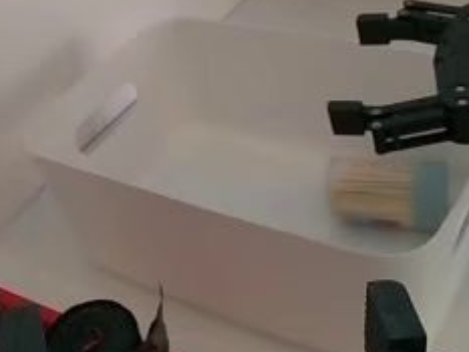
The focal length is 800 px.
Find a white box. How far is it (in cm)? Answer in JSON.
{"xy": [184, 155], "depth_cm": 69.1}
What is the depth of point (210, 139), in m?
0.699
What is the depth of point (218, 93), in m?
0.684
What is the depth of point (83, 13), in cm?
70.8
